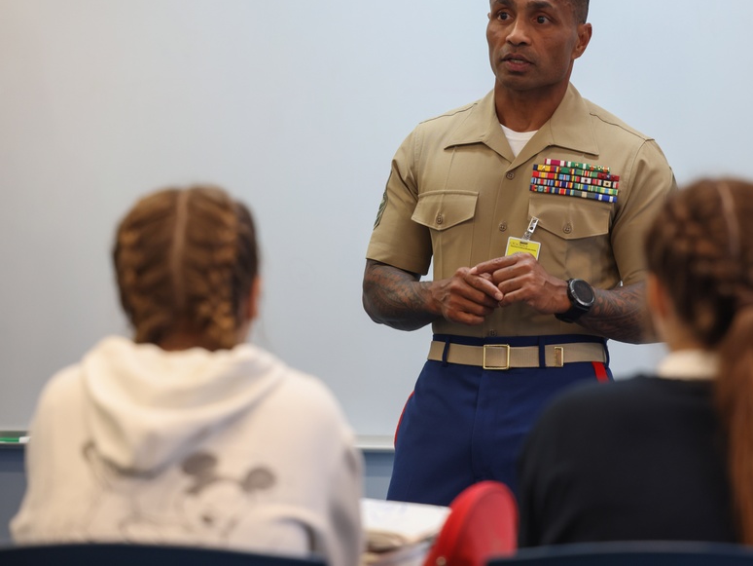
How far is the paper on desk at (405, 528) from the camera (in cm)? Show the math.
Edges: (361, 503), (449, 512)
Actual span ≈ 12.4 cm
Span in the image = √((449 − 361)² + (512 − 503)²) = 88 px
Focal length ≈ 2430 px
Depth = focal length × actual span / span in the image = 2430 × 12.4 / 88 = 342.4 cm
